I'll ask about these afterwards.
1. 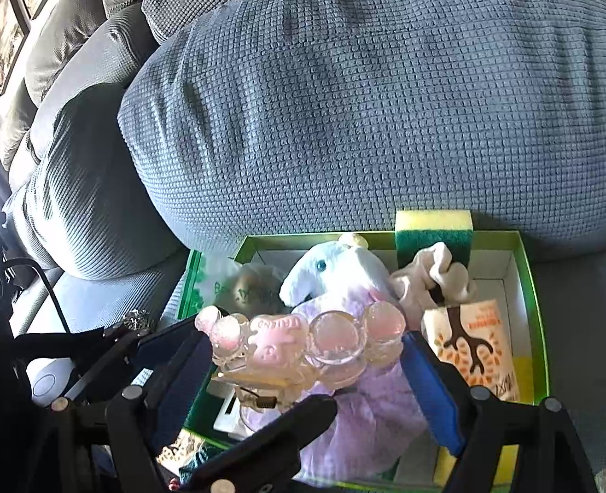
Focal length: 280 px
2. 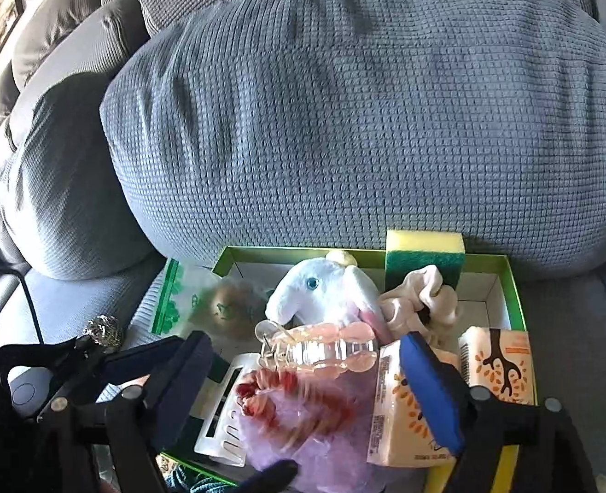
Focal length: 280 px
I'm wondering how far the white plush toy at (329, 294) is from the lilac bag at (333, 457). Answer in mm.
117 mm

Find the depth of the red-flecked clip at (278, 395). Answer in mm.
128 mm

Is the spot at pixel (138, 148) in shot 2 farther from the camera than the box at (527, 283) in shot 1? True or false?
true

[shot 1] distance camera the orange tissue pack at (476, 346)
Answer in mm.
135 mm

